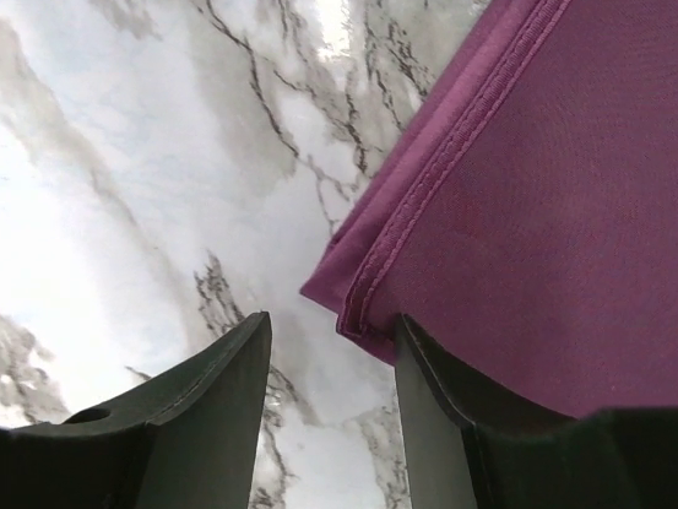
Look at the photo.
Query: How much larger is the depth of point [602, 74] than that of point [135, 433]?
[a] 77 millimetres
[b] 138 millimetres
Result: [a] 77 millimetres
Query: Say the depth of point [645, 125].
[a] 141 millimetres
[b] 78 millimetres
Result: [a] 141 millimetres
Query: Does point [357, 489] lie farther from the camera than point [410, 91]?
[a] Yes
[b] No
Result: [a] Yes
